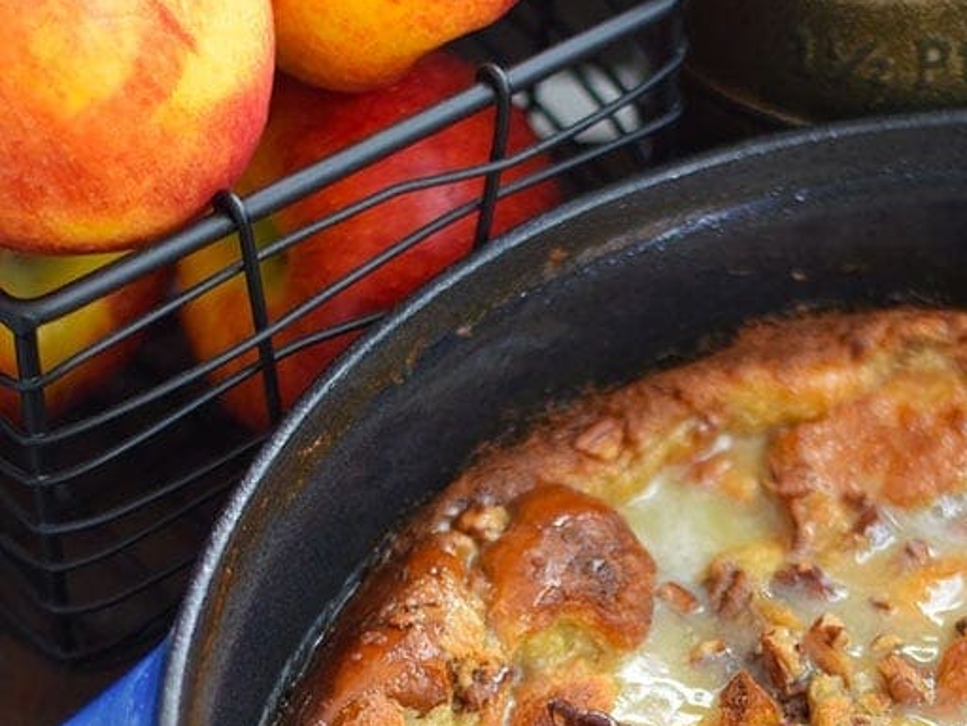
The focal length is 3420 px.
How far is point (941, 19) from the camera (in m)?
0.66
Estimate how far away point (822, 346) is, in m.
0.65
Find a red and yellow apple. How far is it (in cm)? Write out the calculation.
Position in the image: (354, 233)
Endpoints: (203, 360), (514, 106)
Size in the image = √((514 − 203)² + (360 − 106)²) = 402 px
Actual size ≈ 7.5 cm
Distance from the camera = focal length × actual size ÷ size in the image = 3420 × 7.5 ÷ 402 = 63.8 cm
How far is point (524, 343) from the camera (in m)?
0.64
